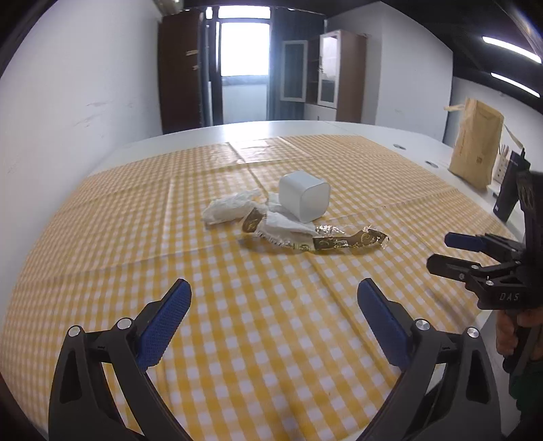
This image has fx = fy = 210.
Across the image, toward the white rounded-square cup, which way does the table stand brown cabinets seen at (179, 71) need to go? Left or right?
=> right
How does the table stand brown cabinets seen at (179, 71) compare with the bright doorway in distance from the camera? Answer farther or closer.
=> closer
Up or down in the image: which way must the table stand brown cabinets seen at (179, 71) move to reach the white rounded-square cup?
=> down
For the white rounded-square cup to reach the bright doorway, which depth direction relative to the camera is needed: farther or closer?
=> farther
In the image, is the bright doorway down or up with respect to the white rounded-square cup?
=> up
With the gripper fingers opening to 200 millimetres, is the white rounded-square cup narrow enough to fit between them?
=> yes
